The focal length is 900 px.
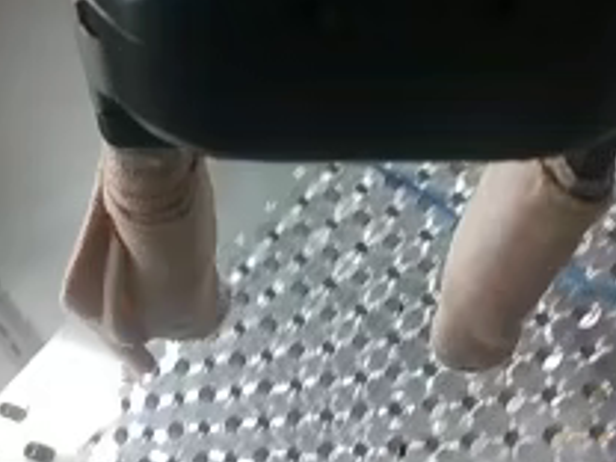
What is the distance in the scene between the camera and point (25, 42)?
68.43 inches

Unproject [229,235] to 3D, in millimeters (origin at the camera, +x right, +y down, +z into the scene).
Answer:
(-36, 2, 407)

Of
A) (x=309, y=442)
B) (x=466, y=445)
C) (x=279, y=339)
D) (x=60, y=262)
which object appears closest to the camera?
(x=466, y=445)

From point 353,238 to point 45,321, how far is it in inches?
44.21

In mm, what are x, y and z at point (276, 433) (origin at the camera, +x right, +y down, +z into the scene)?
(-12, 80, 351)

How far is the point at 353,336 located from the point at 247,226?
80 millimetres

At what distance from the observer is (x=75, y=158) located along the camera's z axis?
60.21 inches

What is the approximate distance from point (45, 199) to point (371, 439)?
1.278 meters

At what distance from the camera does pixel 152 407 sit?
1.262ft

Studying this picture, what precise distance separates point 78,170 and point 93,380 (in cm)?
115.6

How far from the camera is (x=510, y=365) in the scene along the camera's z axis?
321 millimetres

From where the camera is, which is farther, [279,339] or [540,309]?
[279,339]

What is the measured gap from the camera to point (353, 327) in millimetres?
357

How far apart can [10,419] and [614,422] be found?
27.0cm

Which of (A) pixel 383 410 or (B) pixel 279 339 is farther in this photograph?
(B) pixel 279 339

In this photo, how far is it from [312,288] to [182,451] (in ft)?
0.282

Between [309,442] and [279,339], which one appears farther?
[279,339]

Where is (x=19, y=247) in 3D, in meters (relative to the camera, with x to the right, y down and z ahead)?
(-0.483, 0.027, 1.495)

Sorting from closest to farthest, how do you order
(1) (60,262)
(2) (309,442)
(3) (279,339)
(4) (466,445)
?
1. (4) (466,445)
2. (2) (309,442)
3. (3) (279,339)
4. (1) (60,262)

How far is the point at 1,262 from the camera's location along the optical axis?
1497 mm

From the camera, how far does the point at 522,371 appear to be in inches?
12.51

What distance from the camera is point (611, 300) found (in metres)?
0.314

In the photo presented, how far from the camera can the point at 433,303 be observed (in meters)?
0.349
